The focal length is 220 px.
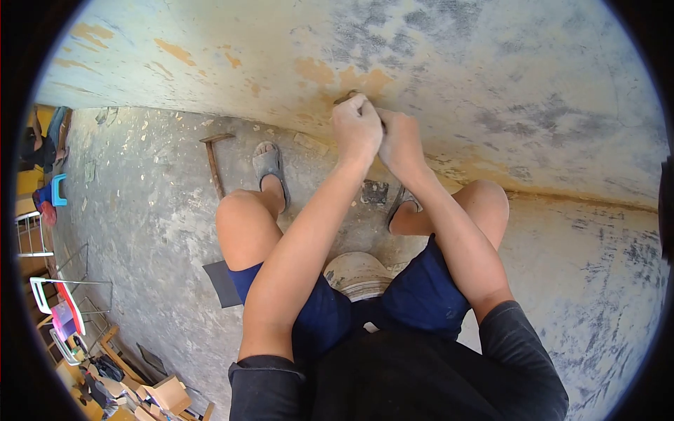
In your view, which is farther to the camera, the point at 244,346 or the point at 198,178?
the point at 198,178

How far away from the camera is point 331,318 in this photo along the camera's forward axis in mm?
372

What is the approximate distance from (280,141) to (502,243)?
89.3cm

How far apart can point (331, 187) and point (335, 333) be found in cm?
26.7

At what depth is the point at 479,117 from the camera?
26.7cm

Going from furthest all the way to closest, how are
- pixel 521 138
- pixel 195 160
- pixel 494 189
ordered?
pixel 195 160, pixel 494 189, pixel 521 138

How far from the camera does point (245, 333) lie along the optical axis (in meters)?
0.225

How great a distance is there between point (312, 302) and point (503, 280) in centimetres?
33.0

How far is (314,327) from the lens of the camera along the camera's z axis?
335mm

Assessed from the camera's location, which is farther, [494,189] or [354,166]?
[494,189]

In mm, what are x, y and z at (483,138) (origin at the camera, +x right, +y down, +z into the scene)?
(259, -136, 331)

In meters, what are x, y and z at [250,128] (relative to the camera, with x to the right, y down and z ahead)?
(-0.374, -0.327, 0.748)

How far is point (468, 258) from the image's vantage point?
11.48 inches

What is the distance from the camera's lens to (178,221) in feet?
2.526

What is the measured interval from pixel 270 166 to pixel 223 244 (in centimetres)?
48.0

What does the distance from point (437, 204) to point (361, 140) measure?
141 mm

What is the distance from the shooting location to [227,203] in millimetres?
275

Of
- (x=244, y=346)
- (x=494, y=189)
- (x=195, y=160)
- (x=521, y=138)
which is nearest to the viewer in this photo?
(x=244, y=346)

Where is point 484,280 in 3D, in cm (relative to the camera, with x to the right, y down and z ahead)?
(22.0, 11.1, 28.0)

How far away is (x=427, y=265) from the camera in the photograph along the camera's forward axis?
0.395 meters

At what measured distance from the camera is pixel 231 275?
0.296 m

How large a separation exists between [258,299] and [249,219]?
0.109 meters
